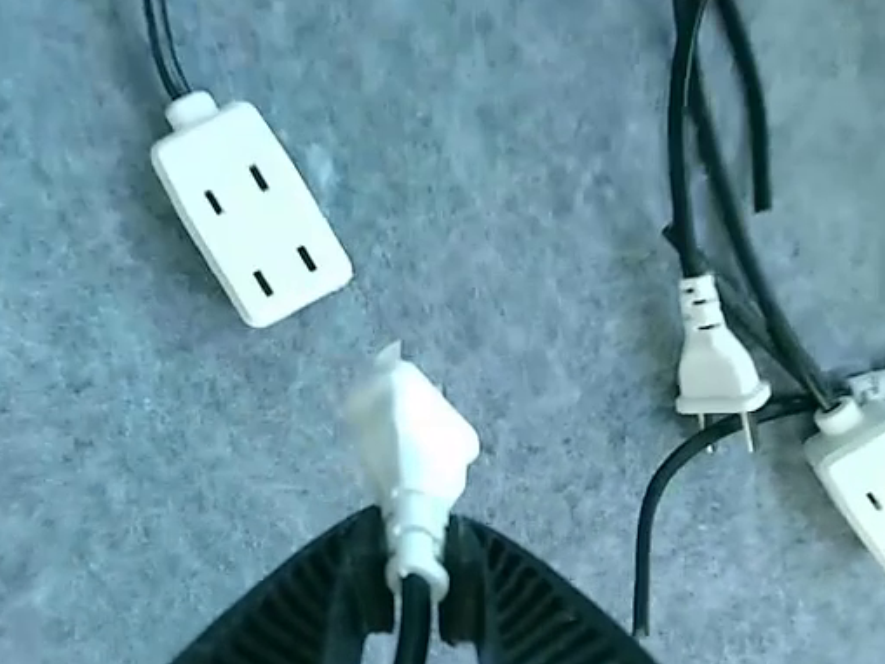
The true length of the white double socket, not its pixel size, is 2.2 inches.
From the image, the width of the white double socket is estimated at 1.1 inches.
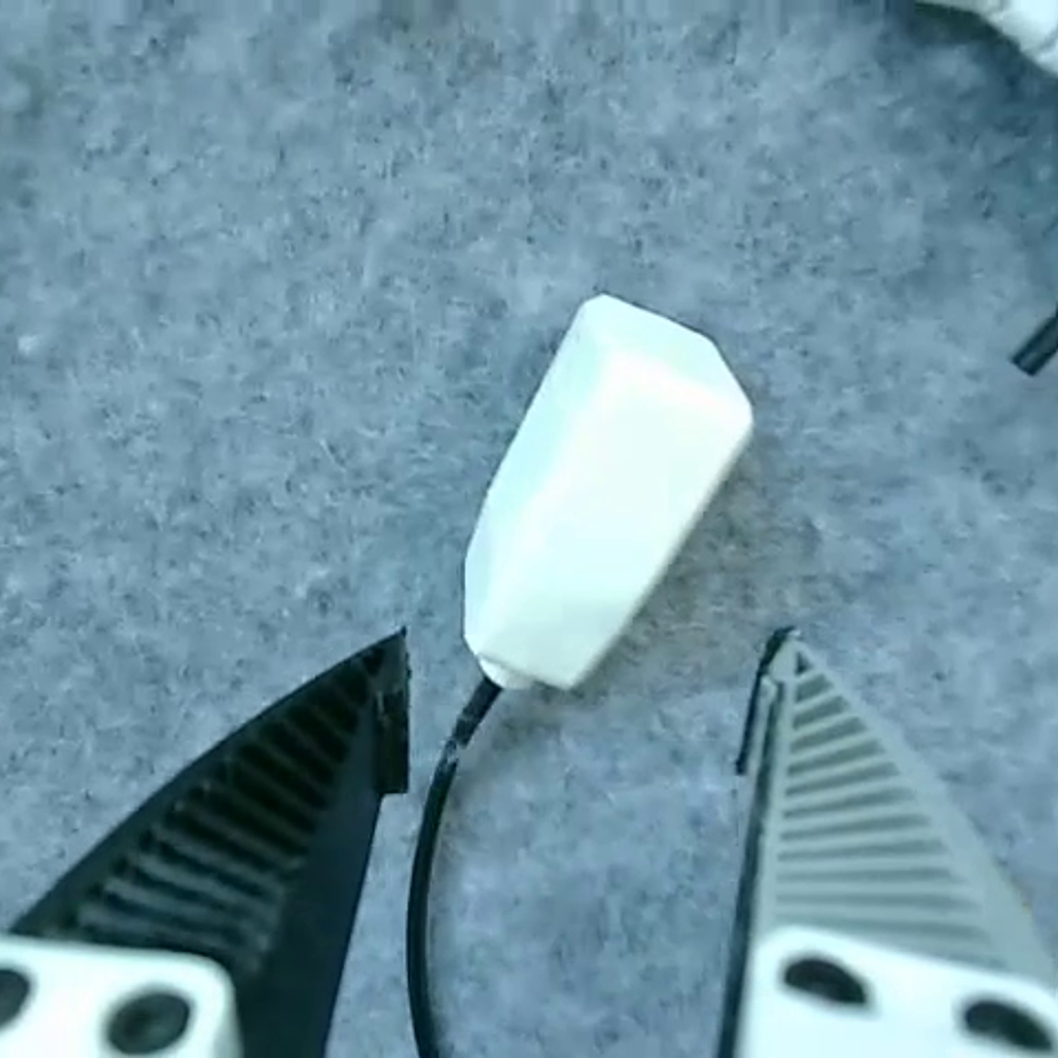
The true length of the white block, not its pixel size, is 2.3 inches.
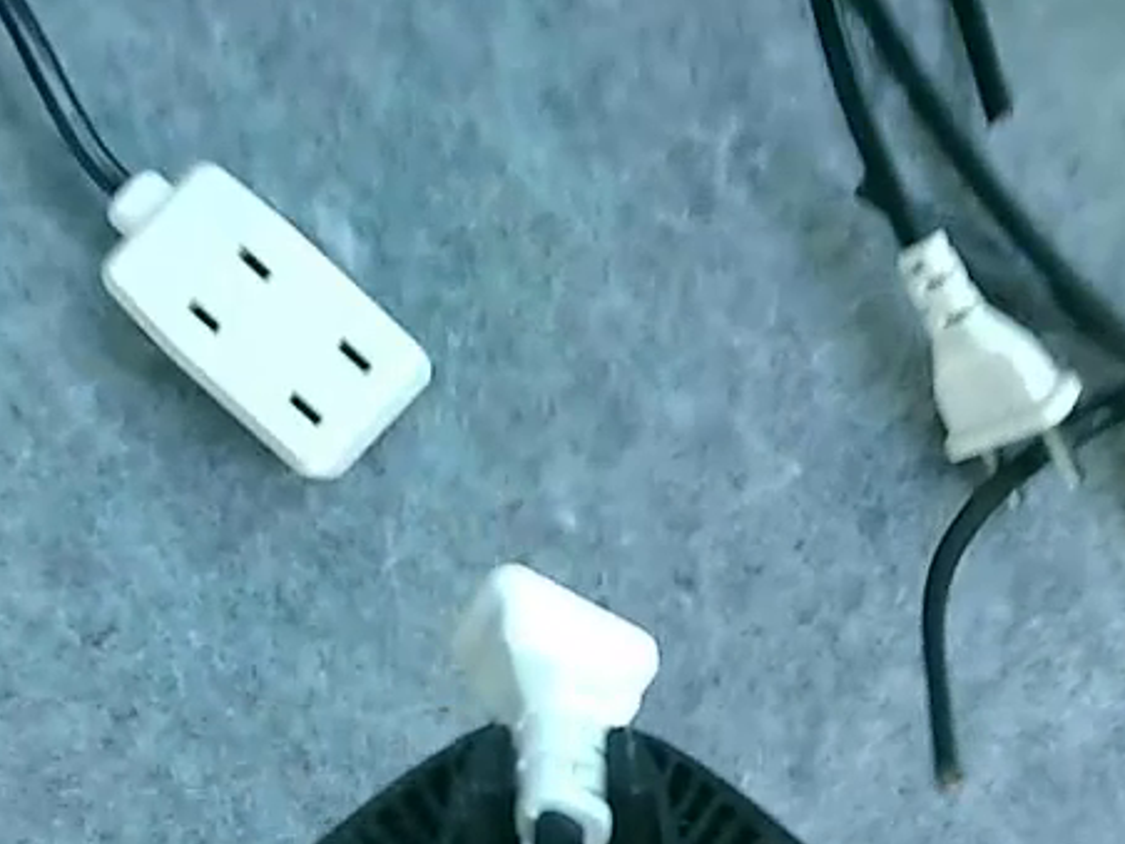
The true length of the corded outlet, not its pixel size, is 2.3 inches.
